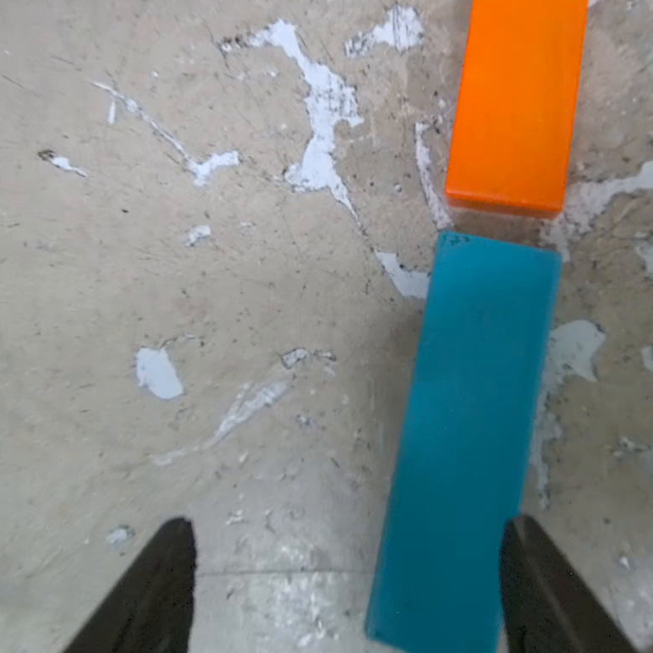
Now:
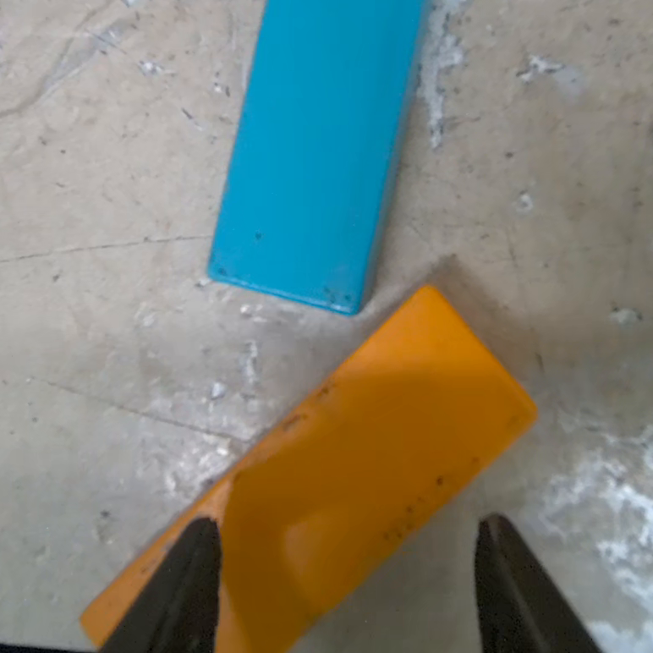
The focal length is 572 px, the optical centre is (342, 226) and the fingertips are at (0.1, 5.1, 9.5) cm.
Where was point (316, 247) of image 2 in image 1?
[458, 619]
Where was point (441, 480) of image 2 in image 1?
out of view
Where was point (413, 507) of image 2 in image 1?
out of view
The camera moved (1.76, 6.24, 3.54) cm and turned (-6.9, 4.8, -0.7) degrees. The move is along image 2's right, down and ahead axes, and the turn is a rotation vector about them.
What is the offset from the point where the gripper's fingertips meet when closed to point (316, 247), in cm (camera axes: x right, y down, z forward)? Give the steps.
In image 1: (458, 619)
Lens distortion: small, but non-square pixels can throw off triangulation
Estimated depth ≈ 10.3 cm
Right of the camera = (x − centre x) × depth ÷ focal length = (316 − 342) × 10.3 ÷ 572 = -0.5 cm
Down from the camera = (y − centre y) × depth ÷ focal length = (247 − 226) × 10.3 ÷ 572 = 0.4 cm
Offset = (right, down, depth) − fingertips = (-0.5, 0.4, 10.3) − (0.1, 5.1, 9.5) = (-0.6, -4.7, 0.8) cm
If I closed now, would that point be between the fingertips? no
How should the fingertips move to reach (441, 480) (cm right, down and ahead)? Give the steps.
In image 1: out of view, so can't triangulate
Estimated depth ≈ 10.3 cm
Right of the camera ≈ 1.8 cm
Down from the camera ≈ 4.3 cm
Offset = (right, down, depth) − fingertips = (1.8, 4.3, 10.3) − (0.1, 5.1, 9.5) = (1.7, -0.8, 0.8) cm
If I closed now, would that point be between the fingertips? maybe
